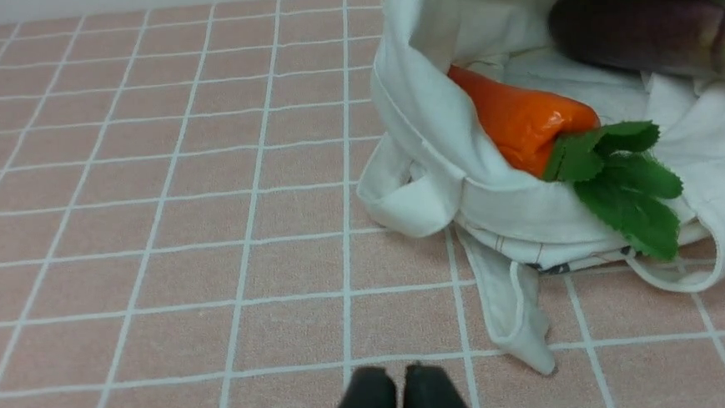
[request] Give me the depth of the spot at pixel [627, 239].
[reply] Somewhere near 27.4 cm.
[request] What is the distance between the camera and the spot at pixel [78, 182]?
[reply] About 39.3 cm from the camera.
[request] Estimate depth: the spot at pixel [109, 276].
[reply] Depth: 33.7 cm.
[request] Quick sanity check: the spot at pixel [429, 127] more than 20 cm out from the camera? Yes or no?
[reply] Yes
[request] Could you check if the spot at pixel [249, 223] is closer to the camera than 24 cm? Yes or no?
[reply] No
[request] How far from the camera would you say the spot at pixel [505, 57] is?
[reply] That's 41.4 cm.
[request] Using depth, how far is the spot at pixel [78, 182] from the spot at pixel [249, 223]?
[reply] I'd say 10.1 cm.
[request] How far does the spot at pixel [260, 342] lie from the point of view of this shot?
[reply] Approximately 30.0 cm.
